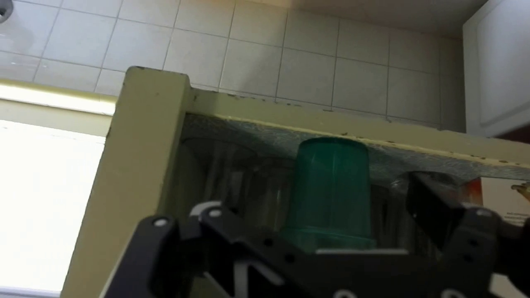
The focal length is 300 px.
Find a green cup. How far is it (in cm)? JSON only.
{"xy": [333, 186], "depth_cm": 24.9}
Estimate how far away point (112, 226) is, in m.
0.198
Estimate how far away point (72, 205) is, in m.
0.522
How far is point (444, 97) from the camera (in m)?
0.609
